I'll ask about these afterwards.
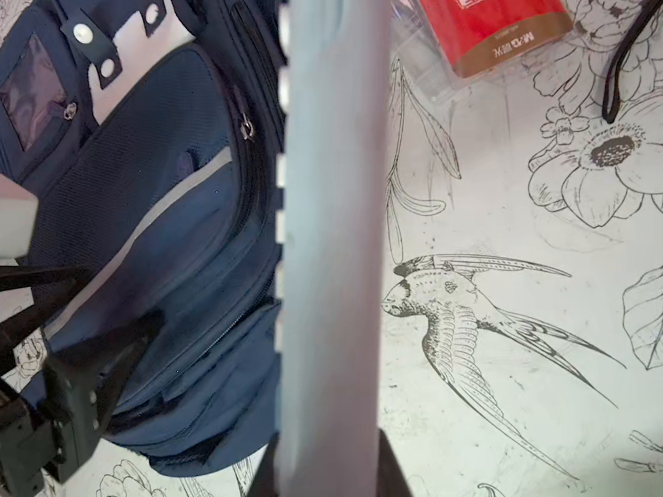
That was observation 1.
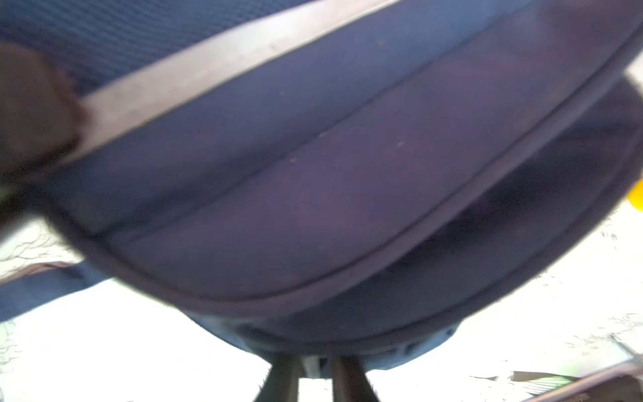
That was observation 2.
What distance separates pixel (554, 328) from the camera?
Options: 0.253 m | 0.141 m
0.253 m
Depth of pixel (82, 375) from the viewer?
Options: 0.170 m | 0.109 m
0.170 m
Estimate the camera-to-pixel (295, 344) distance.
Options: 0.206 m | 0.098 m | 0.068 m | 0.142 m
0.068 m
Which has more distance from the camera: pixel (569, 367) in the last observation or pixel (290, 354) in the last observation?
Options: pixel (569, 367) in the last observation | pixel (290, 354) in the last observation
pixel (569, 367) in the last observation
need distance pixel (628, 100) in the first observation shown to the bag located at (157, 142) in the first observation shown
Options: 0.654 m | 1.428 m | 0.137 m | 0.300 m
0.300 m
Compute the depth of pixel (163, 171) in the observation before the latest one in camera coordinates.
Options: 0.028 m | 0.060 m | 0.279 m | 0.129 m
0.279 m
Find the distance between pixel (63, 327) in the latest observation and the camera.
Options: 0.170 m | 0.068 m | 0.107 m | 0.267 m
0.170 m
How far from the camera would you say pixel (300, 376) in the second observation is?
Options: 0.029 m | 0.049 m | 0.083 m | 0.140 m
0.083 m
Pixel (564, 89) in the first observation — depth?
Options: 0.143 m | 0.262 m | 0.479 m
0.262 m
